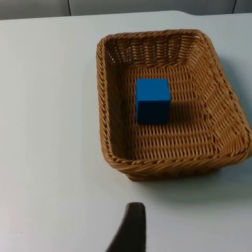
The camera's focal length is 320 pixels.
1. is the basket at <178, 167> further away than 10 inches from cam
True or false?
True
2. is the blue cube at <153, 100> further away than 10 inches from cam
True or false?
True
3. is the point at <99, 112> further away than 9 inches from cam
True or false?
True
